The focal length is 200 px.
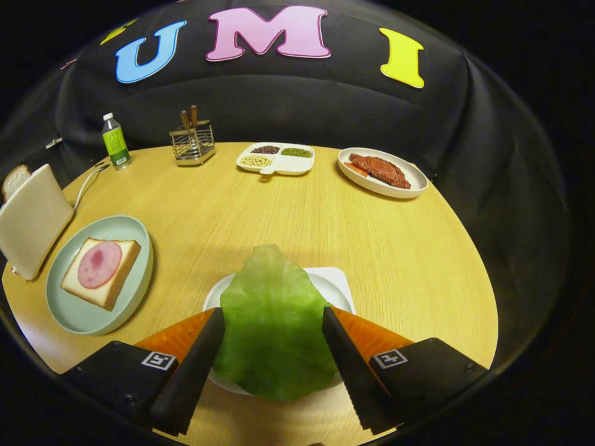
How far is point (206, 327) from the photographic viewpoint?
0.101m

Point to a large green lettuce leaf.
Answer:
(271, 328)

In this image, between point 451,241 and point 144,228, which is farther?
point 451,241

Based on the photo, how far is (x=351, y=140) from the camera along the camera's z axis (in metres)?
0.588

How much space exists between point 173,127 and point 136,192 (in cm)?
37.2

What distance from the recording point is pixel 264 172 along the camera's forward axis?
0.375m

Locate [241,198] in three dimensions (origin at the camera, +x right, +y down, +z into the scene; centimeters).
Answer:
(-9.5, -4.9, 33.6)

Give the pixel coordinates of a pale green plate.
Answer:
(70,310)

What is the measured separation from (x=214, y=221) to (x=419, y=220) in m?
0.348

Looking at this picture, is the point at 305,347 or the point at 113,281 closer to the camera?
the point at 305,347

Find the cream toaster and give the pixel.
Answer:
(31, 220)

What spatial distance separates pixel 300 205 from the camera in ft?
1.076

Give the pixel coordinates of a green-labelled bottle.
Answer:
(115, 142)

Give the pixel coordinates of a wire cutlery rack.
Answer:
(193,142)

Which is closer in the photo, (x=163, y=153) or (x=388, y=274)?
(x=388, y=274)

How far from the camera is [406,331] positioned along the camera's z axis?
0.534ft

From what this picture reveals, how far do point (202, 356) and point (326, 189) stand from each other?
13.72 inches

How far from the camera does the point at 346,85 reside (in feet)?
1.486

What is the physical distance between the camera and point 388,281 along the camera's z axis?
0.219m

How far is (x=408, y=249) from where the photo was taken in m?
0.264

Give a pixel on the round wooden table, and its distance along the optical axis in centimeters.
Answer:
(259,210), 31.2 centimeters

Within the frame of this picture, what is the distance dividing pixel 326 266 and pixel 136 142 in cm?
86.0

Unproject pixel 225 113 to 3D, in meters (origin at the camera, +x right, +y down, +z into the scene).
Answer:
(-0.212, -0.400, 0.521)
